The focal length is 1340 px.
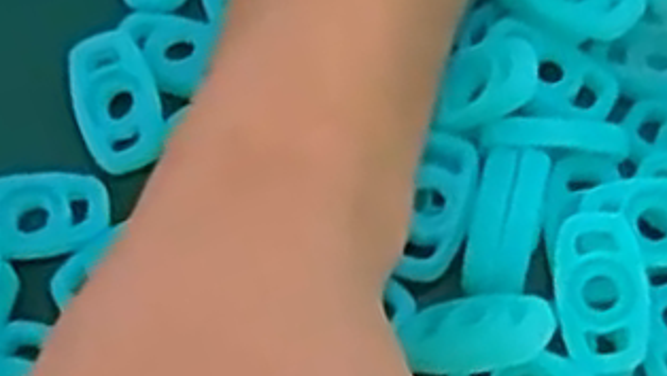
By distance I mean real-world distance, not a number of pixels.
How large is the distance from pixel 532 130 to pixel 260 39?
0.071 meters

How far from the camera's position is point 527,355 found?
0.258 meters

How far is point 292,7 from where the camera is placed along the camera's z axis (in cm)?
24.1

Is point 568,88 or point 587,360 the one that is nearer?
point 587,360

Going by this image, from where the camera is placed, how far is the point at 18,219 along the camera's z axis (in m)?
0.294

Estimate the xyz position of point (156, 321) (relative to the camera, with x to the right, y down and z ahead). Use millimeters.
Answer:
(-26, 20, 203)

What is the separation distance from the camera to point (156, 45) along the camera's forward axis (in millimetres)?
309

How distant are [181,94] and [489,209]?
3.01 inches

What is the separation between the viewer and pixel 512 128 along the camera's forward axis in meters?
0.281

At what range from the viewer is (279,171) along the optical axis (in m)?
0.229

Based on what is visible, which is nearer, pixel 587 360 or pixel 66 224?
pixel 587 360

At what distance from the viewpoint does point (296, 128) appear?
0.233m

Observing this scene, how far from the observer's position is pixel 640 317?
0.869ft

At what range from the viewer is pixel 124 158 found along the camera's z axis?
299 millimetres

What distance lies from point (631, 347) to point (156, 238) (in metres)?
0.101

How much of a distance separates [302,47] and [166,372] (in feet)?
0.226

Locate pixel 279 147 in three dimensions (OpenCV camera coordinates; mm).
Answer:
(-9, -7, 230)

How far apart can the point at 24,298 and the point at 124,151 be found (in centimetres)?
3.9

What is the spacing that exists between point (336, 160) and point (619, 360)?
0.241 ft

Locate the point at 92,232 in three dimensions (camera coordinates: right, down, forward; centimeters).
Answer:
(-5.1, 0.9, 28.9)
